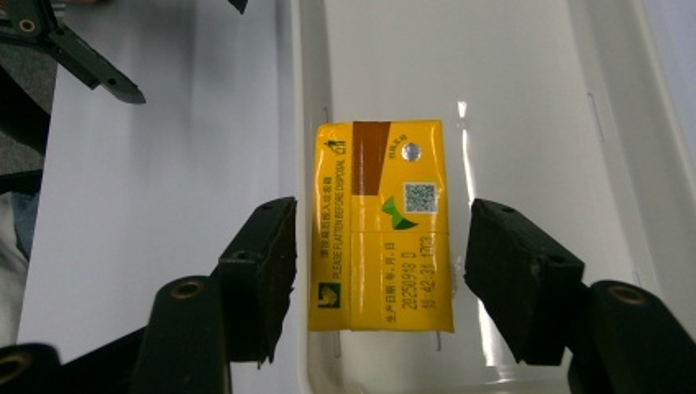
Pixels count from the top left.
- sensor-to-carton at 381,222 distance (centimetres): 10.6
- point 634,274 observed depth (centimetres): 20.5
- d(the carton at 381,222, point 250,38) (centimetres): 20.7
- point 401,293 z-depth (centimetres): 10.0
